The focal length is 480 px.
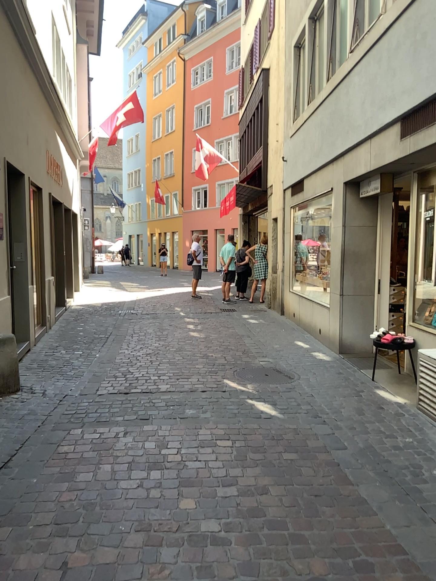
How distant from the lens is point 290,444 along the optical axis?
11.3 ft

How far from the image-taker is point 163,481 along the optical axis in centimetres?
285

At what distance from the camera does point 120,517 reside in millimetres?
2465

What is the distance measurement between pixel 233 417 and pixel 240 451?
68 centimetres

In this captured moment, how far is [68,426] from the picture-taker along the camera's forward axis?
12.2 ft

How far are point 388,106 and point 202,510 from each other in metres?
3.75

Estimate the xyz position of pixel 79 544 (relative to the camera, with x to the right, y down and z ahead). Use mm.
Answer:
(-646, 1186, 2244)

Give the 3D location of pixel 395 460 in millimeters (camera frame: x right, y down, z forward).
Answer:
(1162, 1135, 3195)

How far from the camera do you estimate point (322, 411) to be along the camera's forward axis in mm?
4203

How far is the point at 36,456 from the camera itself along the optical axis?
3.21 m

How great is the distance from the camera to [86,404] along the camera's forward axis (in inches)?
167

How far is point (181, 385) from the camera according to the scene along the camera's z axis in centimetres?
482

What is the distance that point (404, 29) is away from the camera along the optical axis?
411 cm

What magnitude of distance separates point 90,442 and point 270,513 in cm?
146

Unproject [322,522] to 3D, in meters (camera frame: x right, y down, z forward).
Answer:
(0.52, 1.18, 2.45)

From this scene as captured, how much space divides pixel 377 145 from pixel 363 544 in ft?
12.5
